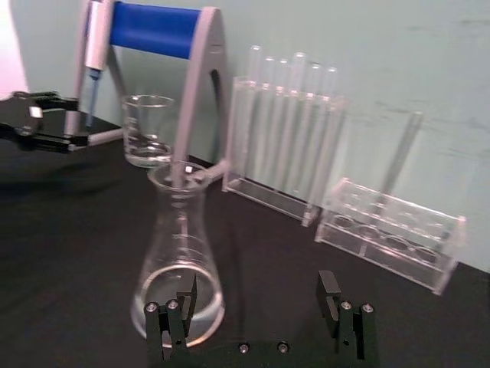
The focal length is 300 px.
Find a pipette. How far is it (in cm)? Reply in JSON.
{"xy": [99, 50], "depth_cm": 49.8}
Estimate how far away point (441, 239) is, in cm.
40.8
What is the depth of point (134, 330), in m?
0.27
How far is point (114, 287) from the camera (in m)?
0.31
